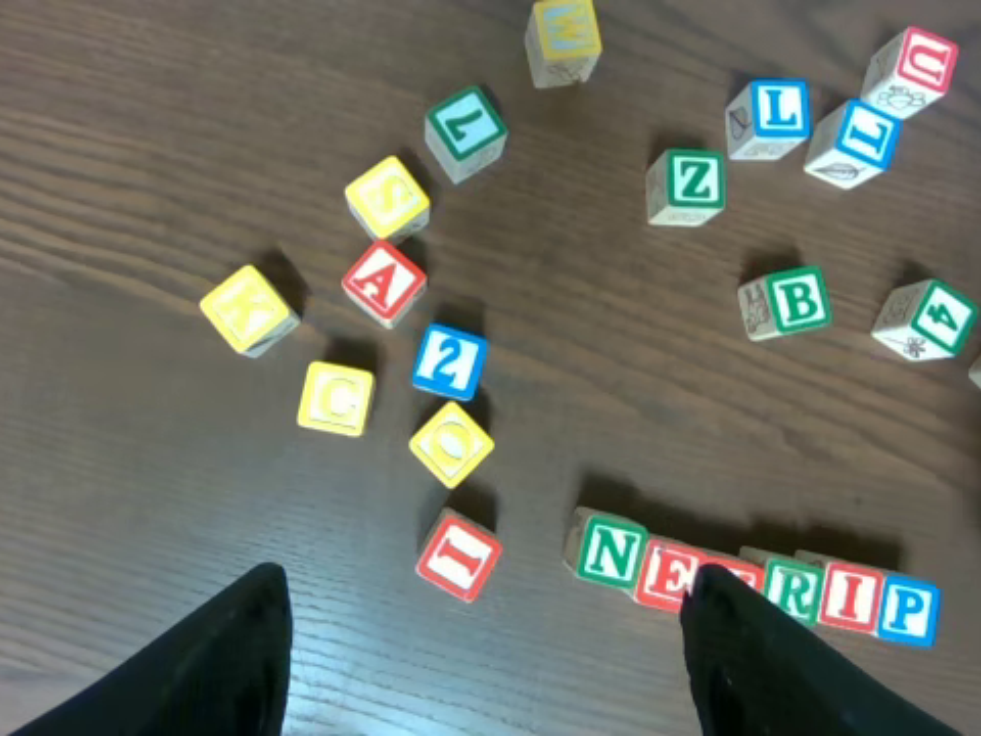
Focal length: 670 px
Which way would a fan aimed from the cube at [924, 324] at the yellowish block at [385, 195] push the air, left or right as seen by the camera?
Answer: left
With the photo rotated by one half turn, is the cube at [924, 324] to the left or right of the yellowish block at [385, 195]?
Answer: left
